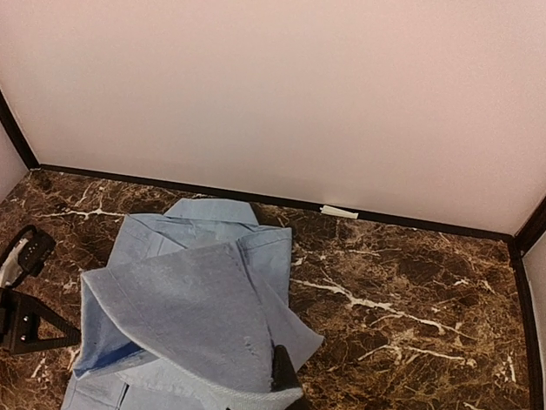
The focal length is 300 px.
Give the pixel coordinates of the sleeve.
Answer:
(188,300)

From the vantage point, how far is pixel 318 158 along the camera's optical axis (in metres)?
0.45

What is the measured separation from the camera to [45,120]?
52.9 centimetres

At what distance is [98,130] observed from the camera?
20.29 inches

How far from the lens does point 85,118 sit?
50.0 centimetres

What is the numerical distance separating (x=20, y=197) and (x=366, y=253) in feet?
2.52

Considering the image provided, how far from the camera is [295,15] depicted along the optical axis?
305 mm

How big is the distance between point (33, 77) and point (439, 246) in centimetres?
83.8

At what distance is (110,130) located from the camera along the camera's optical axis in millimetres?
507

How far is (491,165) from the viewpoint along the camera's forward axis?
14.63 inches

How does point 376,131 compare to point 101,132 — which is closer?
point 376,131

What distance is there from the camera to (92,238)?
456 mm

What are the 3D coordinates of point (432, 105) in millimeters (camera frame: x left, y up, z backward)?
(-211, 130, -341)

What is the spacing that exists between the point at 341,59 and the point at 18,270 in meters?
0.46

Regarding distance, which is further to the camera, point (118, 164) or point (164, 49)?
point (118, 164)

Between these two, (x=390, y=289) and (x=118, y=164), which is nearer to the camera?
(x=390, y=289)

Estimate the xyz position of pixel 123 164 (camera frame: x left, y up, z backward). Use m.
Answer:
(0.313, 0.085, -0.570)

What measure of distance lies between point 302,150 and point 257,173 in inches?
3.73
